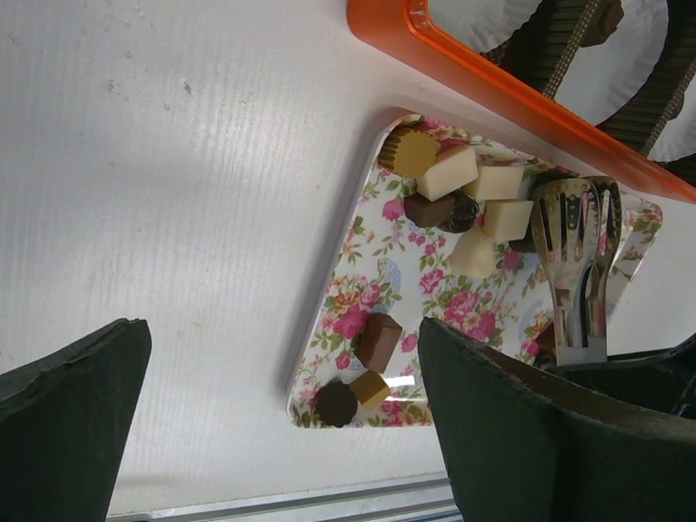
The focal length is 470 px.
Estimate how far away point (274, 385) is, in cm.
31.7
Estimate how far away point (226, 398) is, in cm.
30.6
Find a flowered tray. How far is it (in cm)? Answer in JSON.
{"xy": [392, 277], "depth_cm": 31.4}
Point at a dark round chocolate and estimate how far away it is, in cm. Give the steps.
Position in the image: (337, 402)
Endpoints: (326, 385), (346, 425)
Size in the image = sqrt((346 - 326)^2 + (425 - 385)^2) = 45 px
Real size: about 2.9 cm
Distance = focal length * real size / size in the image = 470 * 2.9 / 45 = 30.3 cm
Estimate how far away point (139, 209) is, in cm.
23.7
